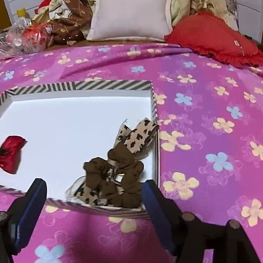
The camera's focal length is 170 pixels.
How long would a straight line from the brown scrunchie near (115, 179) to the red cushion near (216, 41) be? Round it. Don't use digits.
Twenty-three inches.

Distance, the leopard bow near (137, 136) to the surface at (61, 217)? Round it. Don't use digits.
Five inches.

Distance between the surface at (30, 212) and the surface at (203, 54) please
Round it. Don't use digits.
Twenty-three inches.

